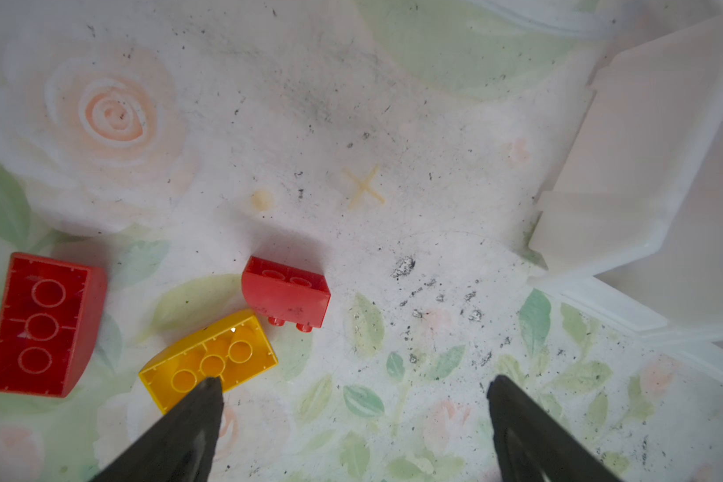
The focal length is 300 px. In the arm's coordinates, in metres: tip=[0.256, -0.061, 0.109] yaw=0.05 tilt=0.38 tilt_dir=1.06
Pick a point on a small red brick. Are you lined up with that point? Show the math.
Small red brick: at (286, 293)
Going straight down, the gripper lands at: (332, 307)
Offset right in the image ≈ -0.025 m
Offset up in the image ≈ 0.009 m
Image right, in the arm's axes = (cos(yaw), sin(yaw)) = (cos(0.05), sin(0.05)) = (0.999, 0.050)
Image up, in the arm's axes = (-sin(yaw), cos(yaw)) = (-0.050, 0.999)
Move = offset right × image right + offset up × image up = -0.025 × (0.999, 0.050) + 0.009 × (-0.050, 0.999) = (-0.025, 0.008) m
New position = tip + move = (0.256, -0.061) + (-0.025, 0.008) = (0.231, -0.053) m
Length of the move = √((-0.025)² + 0.008²) = 0.026 m
Lined up (within 0.02 m)? 0.026 ≥ 0.02, so no
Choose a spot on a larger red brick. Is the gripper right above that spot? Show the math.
Larger red brick: at (46, 324)
Going straight down, the gripper lands at: (332, 307)
Offset right in the image ≈ -0.138 m
Offset up in the image ≈ 0.000 m
Image right, in the arm's axes = (cos(yaw), sin(yaw)) = (cos(0.05), sin(0.05)) = (0.999, 0.050)
Image up, in the arm's axes = (-sin(yaw), cos(yaw)) = (-0.050, 0.999)
Move = offset right × image right + offset up × image up = -0.138 × (0.999, 0.050) + 0.000 × (-0.050, 0.999) = (-0.138, -0.007) m
New position = tip + move = (0.256, -0.061) + (-0.138, -0.007) = (0.118, -0.068) m
Length of the move = √((-0.138)² + (-0.007)²) = 0.138 m
Lined up (within 0.02 m)? 0.138 ≥ 0.02, so no
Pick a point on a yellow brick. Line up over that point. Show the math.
Yellow brick: at (208, 360)
Going straight down, the gripper lands at: (332, 307)
Offset right in the image ≈ -0.067 m
Offset up in the image ≈ -0.027 m
Image right, in the arm's axes = (cos(yaw), sin(yaw)) = (cos(0.05), sin(0.05)) = (0.999, 0.050)
Image up, in the arm's axes = (-sin(yaw), cos(yaw)) = (-0.050, 0.999)
Move = offset right × image right + offset up × image up = -0.067 × (0.999, 0.050) + (-0.027) × (-0.050, 0.999) = (-0.066, -0.030) m
New position = tip + move = (0.256, -0.061) + (-0.066, -0.030) = (0.190, -0.091) m
Length of the move = √((-0.066)² + (-0.030)²) = 0.072 m
Lined up before moving (within 0.02 m)? 0.072 ≥ 0.02, so no
